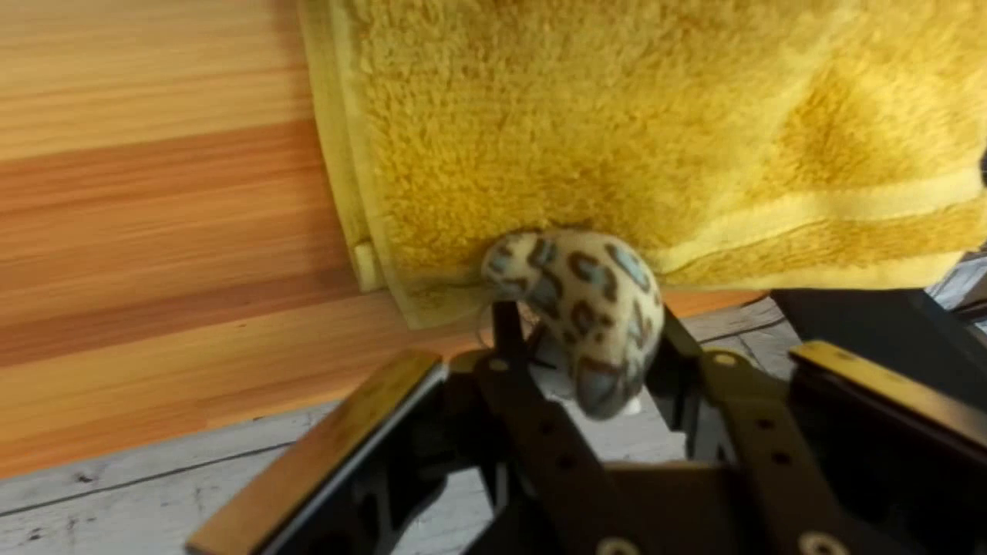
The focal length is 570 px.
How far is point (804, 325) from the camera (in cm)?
19.7
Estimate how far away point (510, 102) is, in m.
0.123
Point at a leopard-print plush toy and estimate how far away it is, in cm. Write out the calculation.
Location: (594, 300)
Edge pixels: (536, 232), (644, 377)
Apparent span = sqrt((644 - 536)^2 + (377 - 232)^2) = 181 px
True span ≈ 4.4 cm
Depth = focal length * true span / apparent span = 570 * 4.4 / 181 = 13.9 cm
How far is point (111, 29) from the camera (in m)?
0.107
